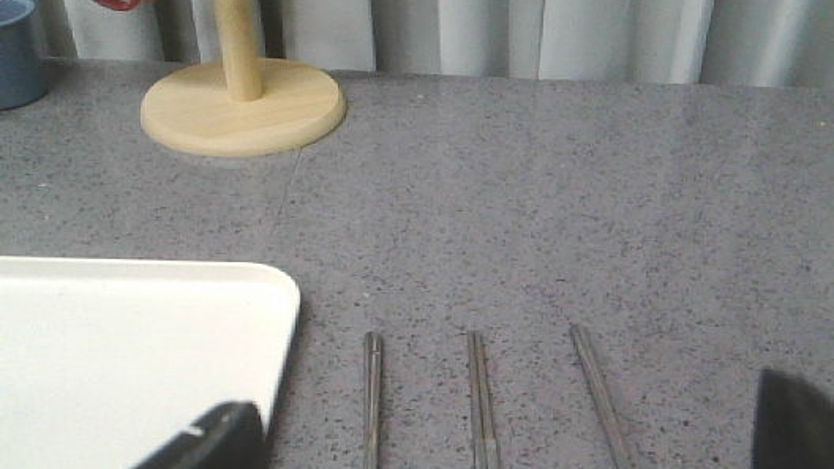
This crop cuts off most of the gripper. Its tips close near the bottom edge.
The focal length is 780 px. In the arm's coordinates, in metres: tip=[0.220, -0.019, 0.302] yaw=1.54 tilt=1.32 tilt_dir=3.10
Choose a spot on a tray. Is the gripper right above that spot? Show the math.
Tray: at (128, 337)
Where the gripper would land: below the image
Gap right in the image ≈ -0.191 m
Gap up in the image ≈ 0.222 m
Image right, in the arm's axes = (cos(yaw), sin(yaw)) = (cos(1.54), sin(1.54)) = (0.031, 1.000)
Image up, in the arm's axes = (-sin(yaw), cos(yaw)) = (-1.000, 0.031)
Move = gap right * image right + gap up * image up = -0.191 * (0.031, 1.000) + 0.222 * (-1.000, 0.031) = (-0.228, -0.184) m
New position = tip + move = (0.220, -0.019) + (-0.228, -0.184) = (-0.008, -0.203) m
Distance to move = sqrt((-0.228)^2 + (-0.184)^2) = 0.293 m
Lined up (within 0.02 m)? 0.293 >= 0.02, so no
